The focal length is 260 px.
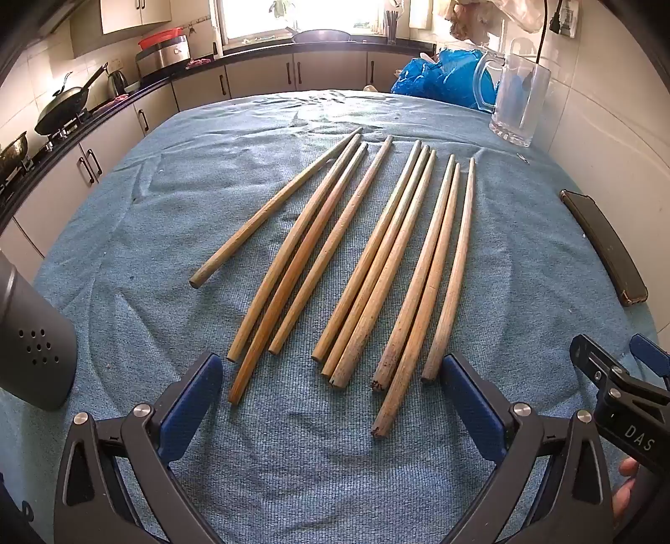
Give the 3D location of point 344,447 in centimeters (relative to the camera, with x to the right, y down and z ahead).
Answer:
(0.5, 7.0, 9.0)

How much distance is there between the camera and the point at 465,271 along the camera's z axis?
143 mm

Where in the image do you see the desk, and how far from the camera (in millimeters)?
[125,234], 166 millimeters

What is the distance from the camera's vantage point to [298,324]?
0.124 metres

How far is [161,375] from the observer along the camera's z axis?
0.104 m

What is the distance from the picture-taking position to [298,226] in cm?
15.6

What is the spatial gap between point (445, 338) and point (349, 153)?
180 millimetres

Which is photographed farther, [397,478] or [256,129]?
[256,129]

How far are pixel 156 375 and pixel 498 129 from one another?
0.507m

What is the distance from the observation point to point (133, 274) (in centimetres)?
14.1

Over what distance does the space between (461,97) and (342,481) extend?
71.4 centimetres

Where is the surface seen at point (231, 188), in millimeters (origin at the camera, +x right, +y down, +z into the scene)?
(-84, -76, 192)

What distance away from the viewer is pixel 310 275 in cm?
13.7

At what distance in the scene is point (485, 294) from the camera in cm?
13.3

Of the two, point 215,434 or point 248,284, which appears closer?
point 215,434

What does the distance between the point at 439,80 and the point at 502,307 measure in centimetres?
65.1

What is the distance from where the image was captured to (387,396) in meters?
0.102

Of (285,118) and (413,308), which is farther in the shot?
(285,118)
